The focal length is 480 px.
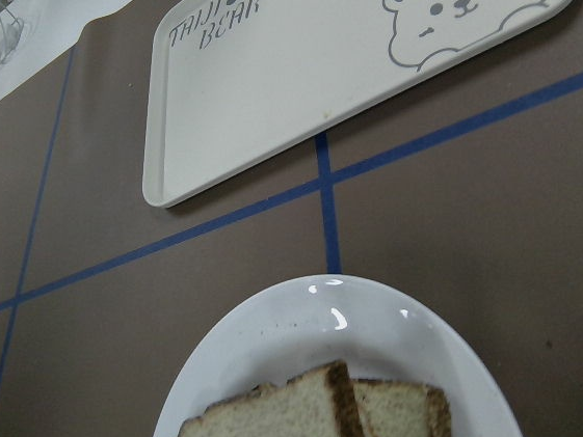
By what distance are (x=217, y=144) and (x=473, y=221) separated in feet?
0.762

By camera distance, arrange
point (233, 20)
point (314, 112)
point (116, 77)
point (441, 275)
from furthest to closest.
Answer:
point (116, 77) > point (233, 20) > point (314, 112) > point (441, 275)

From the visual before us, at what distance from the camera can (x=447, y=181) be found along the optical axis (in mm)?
300

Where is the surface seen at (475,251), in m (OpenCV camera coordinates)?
(0.106, 0.019, 0.278)

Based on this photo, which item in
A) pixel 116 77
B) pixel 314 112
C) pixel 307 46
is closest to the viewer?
pixel 314 112

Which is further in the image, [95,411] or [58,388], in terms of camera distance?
[58,388]

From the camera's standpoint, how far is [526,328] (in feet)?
0.823

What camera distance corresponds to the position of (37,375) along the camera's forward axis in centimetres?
44.0

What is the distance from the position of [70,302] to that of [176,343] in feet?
0.487

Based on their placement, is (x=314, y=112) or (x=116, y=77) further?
(x=116, y=77)

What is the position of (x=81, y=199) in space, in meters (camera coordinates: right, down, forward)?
(-0.223, -0.020, 0.505)

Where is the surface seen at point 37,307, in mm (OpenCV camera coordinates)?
(-254, 90, 478)

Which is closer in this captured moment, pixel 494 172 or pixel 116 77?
pixel 494 172

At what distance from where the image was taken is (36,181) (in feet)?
1.871

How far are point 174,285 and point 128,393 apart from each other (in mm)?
90

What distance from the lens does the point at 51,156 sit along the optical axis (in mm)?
574

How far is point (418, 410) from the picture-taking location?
18.8 centimetres

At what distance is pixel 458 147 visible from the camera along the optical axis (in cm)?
30.3

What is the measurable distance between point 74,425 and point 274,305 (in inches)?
9.96

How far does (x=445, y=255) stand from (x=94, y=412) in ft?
0.992

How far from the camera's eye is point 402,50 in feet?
1.126

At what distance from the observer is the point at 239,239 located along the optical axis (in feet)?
1.220

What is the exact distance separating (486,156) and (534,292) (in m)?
0.086
